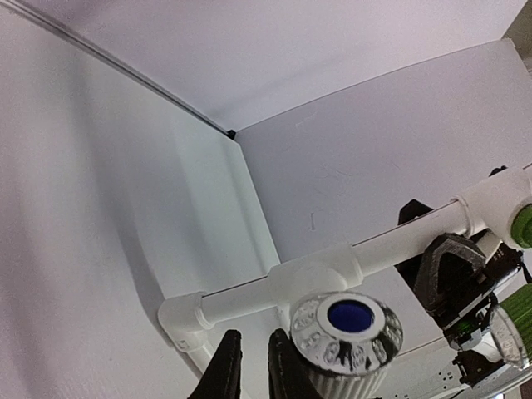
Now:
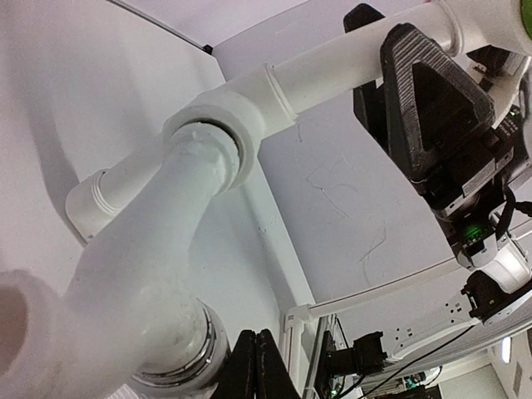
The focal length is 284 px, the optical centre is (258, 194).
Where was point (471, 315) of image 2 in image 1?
[461, 381]
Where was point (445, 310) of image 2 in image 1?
[438, 378]
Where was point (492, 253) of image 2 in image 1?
[477, 340]
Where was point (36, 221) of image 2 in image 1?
[136, 329]
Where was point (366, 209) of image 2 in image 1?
[368, 290]
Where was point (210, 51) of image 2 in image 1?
[233, 136]
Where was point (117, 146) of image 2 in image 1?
[182, 253]
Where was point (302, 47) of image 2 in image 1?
[318, 141]
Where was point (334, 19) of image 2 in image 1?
[351, 115]
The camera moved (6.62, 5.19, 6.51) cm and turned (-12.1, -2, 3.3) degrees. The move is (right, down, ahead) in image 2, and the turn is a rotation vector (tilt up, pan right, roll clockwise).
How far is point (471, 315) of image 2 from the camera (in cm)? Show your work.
In image 1: (461, 381)
Lens distortion: too large to triangulate
Estimated depth ≈ 35.4 cm
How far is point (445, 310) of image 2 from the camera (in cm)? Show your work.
In image 1: (438, 378)
Lens distortion: too large to triangulate
Estimated depth ≈ 40.0 cm
